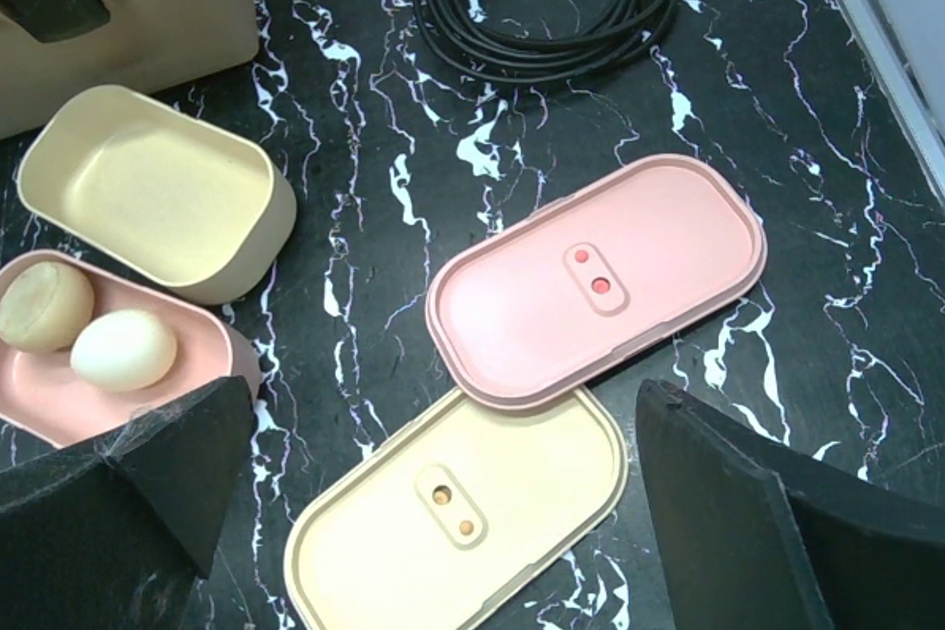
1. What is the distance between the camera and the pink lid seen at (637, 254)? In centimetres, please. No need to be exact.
I'd say 38 cm.
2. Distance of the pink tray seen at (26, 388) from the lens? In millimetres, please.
Around 437 mm.
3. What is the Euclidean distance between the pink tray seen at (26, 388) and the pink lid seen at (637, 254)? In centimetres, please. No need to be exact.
It comes to 39 cm.
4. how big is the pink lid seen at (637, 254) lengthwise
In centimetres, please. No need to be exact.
19 cm, roughly.
